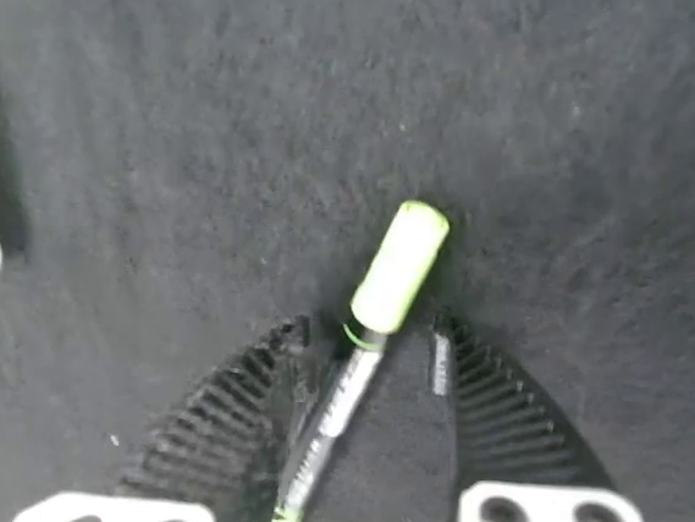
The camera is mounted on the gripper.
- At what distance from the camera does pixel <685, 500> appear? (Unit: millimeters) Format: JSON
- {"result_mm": 141}
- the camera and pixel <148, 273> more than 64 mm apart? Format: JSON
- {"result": true}
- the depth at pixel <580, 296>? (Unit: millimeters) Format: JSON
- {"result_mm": 113}
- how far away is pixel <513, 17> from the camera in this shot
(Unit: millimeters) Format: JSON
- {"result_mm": 85}
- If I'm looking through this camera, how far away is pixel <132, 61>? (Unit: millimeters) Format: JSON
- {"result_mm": 99}
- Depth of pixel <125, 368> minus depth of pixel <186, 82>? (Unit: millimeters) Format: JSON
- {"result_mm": 46}
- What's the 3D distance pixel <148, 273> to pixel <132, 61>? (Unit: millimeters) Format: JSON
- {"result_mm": 47}
